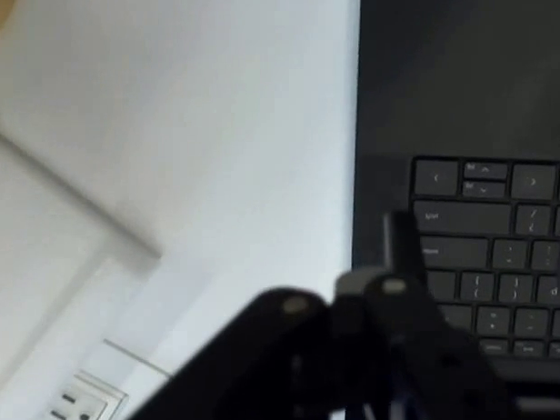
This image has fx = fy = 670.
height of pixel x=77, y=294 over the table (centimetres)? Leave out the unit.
2.3
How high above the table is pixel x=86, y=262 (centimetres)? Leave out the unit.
2.1
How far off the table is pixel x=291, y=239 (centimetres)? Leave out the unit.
0.0
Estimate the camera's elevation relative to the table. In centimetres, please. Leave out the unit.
30.9
